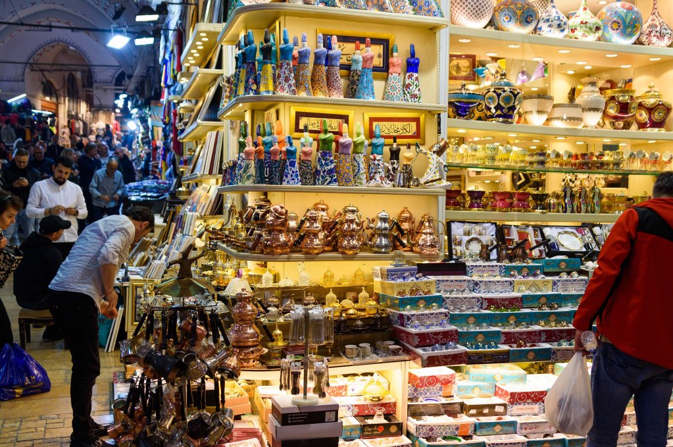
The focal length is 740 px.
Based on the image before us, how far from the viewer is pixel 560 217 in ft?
18.7

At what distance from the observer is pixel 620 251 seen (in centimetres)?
328

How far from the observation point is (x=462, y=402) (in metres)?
4.12

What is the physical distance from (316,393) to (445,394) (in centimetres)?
88

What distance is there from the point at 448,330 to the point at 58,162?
5184mm

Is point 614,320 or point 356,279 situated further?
point 356,279

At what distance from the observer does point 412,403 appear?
13.4 feet

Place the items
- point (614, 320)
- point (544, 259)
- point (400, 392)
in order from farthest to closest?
point (544, 259) > point (400, 392) > point (614, 320)

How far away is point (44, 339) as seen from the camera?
7.98 meters

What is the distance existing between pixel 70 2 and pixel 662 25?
2422 cm

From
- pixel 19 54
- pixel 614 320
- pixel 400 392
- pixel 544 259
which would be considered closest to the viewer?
pixel 614 320

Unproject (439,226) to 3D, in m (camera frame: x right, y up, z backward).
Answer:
(0.70, -0.02, -4.97)

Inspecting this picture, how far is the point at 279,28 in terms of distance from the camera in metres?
4.74

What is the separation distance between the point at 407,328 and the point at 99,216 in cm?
926

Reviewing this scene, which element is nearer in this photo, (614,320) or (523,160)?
(614,320)

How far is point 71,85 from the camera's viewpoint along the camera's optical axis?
4152 cm

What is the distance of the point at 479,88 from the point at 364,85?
47.4 inches

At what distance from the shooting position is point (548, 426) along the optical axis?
4.00 meters

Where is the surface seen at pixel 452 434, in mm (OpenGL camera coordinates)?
(630, -1147, -3958)

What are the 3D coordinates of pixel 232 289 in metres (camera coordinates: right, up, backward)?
(-0.62, -0.39, -4.48)

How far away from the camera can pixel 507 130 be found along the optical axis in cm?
555

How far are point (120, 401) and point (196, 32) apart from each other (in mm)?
4219

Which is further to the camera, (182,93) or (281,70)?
(182,93)
